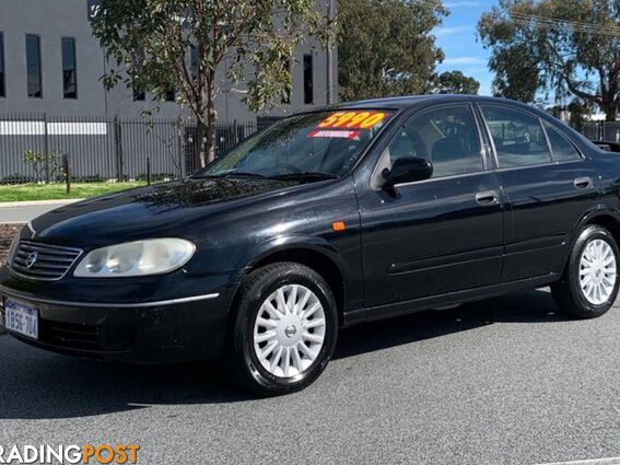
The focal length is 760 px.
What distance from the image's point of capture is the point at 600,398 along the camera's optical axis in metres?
4.34

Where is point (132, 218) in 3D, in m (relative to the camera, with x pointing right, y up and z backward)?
(-1.00, 0.08, -4.33)

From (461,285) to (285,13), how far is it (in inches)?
250

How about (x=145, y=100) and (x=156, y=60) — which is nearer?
(x=156, y=60)

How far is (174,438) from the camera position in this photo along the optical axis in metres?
3.84

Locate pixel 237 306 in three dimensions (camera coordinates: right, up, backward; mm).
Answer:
(-398, -410, -4213)

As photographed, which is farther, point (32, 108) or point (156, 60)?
point (32, 108)

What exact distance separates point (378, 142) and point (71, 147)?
2652cm

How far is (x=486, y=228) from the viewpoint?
5.30 meters

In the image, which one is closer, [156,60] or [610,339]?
[610,339]

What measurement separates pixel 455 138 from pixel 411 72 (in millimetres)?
44825

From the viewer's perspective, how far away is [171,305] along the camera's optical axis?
402 centimetres

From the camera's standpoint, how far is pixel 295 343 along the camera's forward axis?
4.45 metres

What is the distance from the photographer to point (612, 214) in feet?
20.3

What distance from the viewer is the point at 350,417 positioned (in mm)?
4086

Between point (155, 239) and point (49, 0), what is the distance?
1094 inches

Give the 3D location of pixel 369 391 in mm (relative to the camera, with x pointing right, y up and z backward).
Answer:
(350, -938, -4512)

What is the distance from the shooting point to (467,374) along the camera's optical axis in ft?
15.8

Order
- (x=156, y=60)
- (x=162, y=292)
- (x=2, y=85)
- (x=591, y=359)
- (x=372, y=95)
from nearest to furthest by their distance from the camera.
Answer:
1. (x=162, y=292)
2. (x=591, y=359)
3. (x=156, y=60)
4. (x=2, y=85)
5. (x=372, y=95)

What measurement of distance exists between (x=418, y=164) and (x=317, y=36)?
20.6 ft

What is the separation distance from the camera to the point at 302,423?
4.00 metres

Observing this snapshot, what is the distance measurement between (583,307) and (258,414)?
10.4 ft

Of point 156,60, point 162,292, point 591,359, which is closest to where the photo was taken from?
point 162,292
